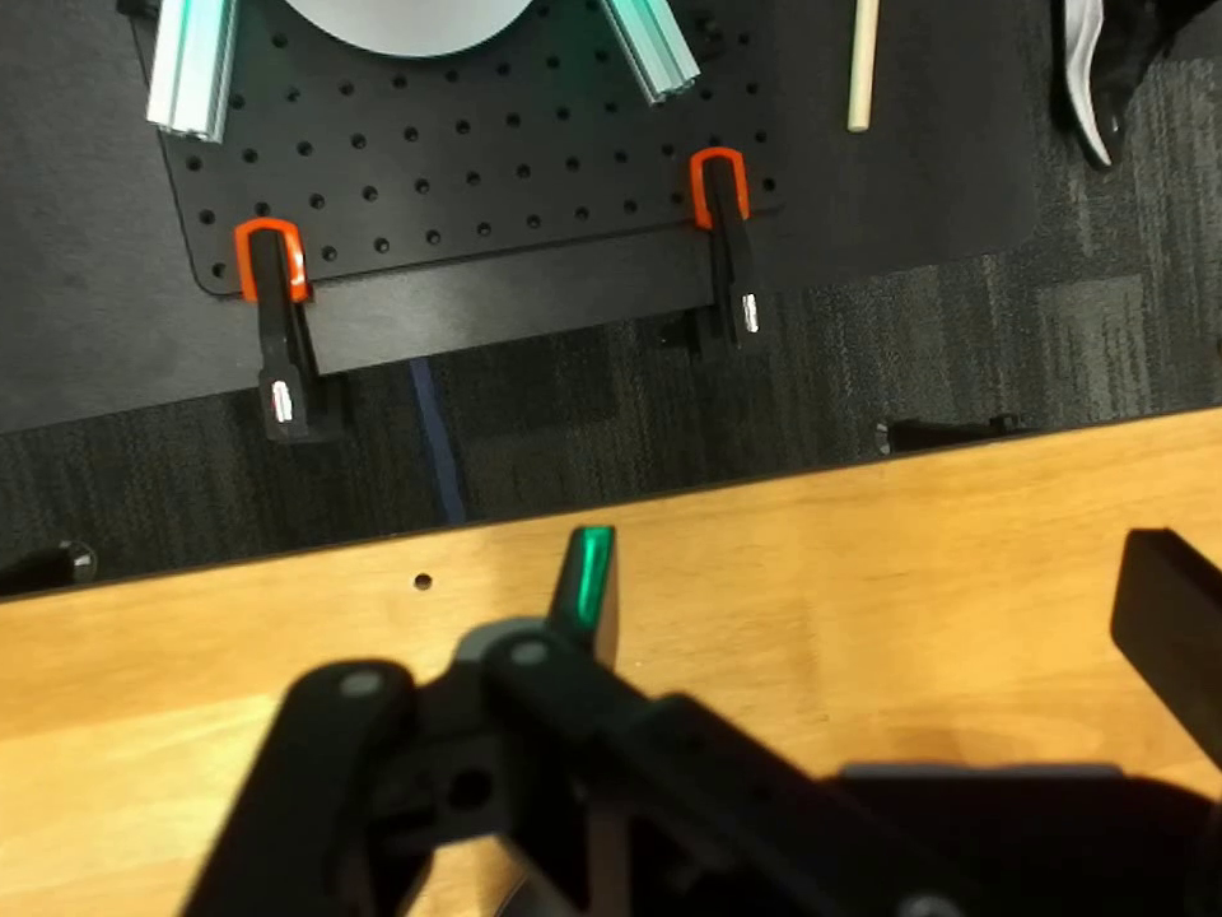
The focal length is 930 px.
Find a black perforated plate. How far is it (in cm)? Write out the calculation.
Position in the image: (488, 150)
Edge pixels: (167, 157), (771, 67)
Size in the image = sqrt((771 - 167)**2 + (157 - 67)**2) = 611 px
Real size ~ 30.6 cm
Depth = focal length * real size / size in the image = 930 * 30.6 / 611 = 46.6 cm
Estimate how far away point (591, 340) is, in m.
1.425
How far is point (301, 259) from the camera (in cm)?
46.3
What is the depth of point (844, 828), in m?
0.077
